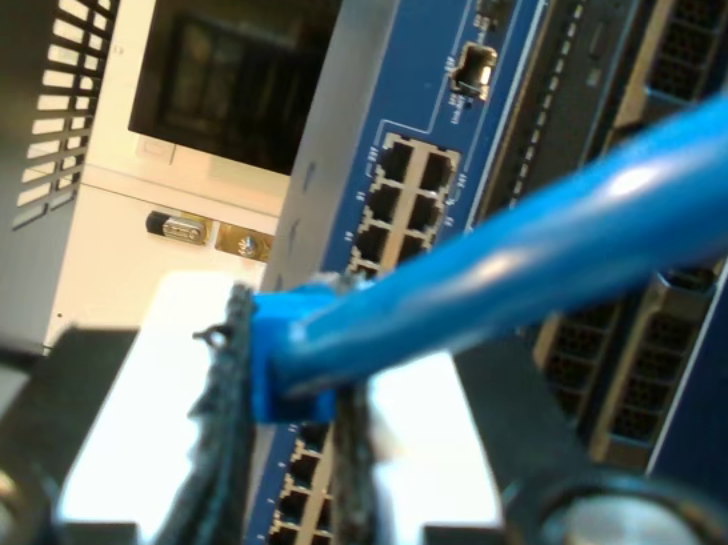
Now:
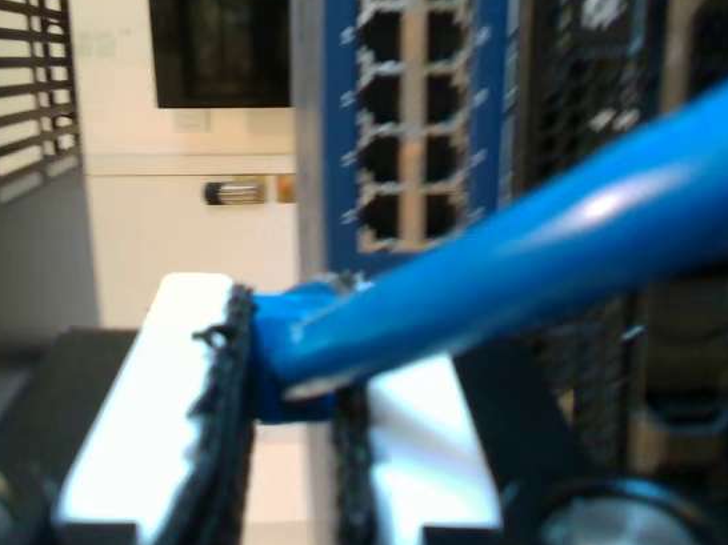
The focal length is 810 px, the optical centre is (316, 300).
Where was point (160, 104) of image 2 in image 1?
[131, 127]
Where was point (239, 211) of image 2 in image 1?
[179, 247]
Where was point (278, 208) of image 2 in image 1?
[214, 253]
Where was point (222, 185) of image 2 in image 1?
[168, 218]
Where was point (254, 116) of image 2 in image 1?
[214, 162]
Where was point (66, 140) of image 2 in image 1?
[69, 161]
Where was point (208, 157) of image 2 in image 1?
[162, 188]
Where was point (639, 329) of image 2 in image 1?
hidden
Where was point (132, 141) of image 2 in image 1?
[92, 152]
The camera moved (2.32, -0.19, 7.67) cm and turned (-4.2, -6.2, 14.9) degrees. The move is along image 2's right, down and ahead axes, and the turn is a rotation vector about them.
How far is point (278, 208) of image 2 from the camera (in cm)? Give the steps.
Match in image 1: (214, 253)
Lens distortion: small
Corrected for the turn = (214, 253) rotated by (4.2, 6.2, -14.9) degrees = (285, 211)
Parallax in x = 285 - 278 = 7 px, too small to triangulate
Depth by eye ~ 287.3 cm
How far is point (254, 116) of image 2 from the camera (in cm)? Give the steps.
Match in image 1: (214, 162)
Lens distortion: small
Corrected for the turn = (214, 162) rotated by (4.2, 6.2, -14.9) degrees = (261, 122)
Parallax in x = 261 - 254 = 7 px, too small to triangulate
Depth by eye ~ 273.6 cm
